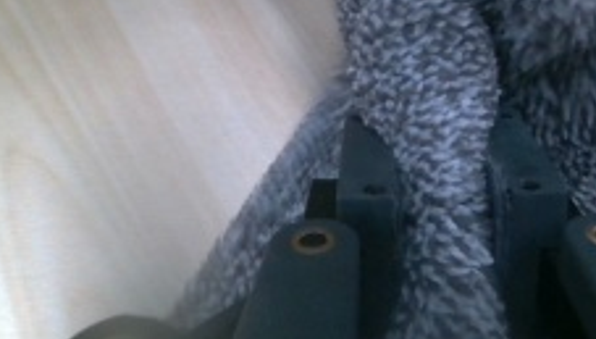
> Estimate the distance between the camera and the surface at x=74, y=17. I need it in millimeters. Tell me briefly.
Roughly 166mm.
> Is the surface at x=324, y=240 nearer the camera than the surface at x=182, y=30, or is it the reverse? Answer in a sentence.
The nearer one is the surface at x=324, y=240.
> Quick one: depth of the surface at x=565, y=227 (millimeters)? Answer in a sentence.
The surface at x=565, y=227 sits about 68mm away.
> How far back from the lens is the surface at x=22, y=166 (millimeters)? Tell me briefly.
Somewhere near 154mm.
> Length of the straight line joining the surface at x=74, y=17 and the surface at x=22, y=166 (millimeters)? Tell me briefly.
Straight line: 44mm.
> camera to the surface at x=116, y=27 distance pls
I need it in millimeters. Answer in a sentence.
The camera is 161mm from the surface at x=116, y=27.
